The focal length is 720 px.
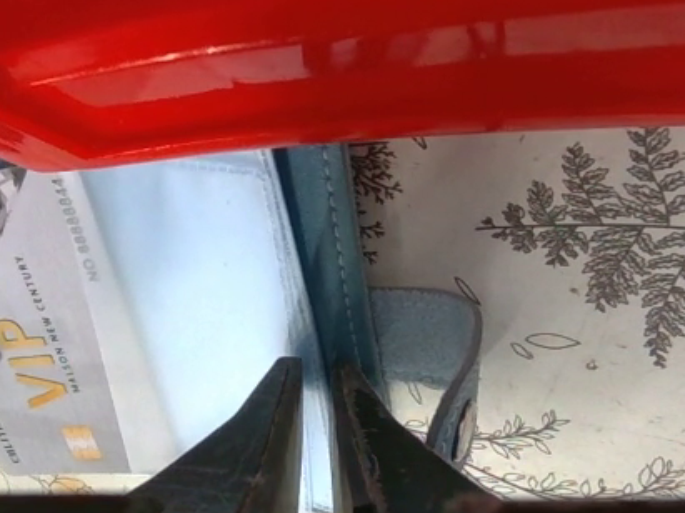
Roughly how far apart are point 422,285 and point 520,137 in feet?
0.113

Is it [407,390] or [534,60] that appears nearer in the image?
[534,60]

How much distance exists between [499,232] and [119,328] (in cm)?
8.7

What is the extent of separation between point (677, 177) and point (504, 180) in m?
0.026

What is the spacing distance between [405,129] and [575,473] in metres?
0.092

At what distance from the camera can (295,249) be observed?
13.4 centimetres

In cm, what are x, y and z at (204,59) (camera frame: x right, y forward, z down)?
(-1.6, 8.3, -2.3)

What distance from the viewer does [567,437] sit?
14.3cm

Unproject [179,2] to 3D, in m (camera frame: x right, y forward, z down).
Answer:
(-0.018, 0.080, -0.028)

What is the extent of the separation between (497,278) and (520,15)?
7.0 centimetres

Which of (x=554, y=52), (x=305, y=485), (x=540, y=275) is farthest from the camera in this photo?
(x=305, y=485)

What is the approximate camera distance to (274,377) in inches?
5.08

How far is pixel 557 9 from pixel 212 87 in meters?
0.042

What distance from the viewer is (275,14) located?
76 millimetres

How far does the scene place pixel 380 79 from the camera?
8.4 centimetres

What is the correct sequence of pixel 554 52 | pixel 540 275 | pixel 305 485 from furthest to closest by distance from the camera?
pixel 305 485 → pixel 540 275 → pixel 554 52

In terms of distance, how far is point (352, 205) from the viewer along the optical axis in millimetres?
131

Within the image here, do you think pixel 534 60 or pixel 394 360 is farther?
pixel 394 360

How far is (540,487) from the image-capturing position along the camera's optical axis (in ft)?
0.497

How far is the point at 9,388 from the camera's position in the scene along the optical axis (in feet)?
0.597

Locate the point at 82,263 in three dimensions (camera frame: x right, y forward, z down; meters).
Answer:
(-0.056, 0.154, 0.002)

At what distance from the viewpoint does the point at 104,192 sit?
14.5cm

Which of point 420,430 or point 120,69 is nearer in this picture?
point 120,69
